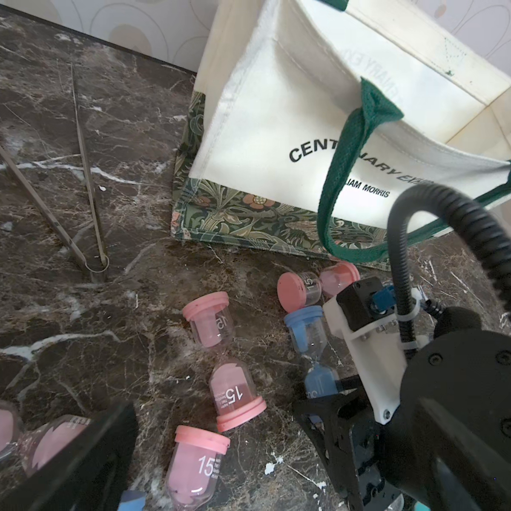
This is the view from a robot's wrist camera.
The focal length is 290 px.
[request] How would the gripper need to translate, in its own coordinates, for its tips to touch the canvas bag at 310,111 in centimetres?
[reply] right: 3, up: 8, forward: 17
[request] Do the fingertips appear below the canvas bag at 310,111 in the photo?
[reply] yes
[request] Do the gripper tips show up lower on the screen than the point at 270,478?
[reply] no
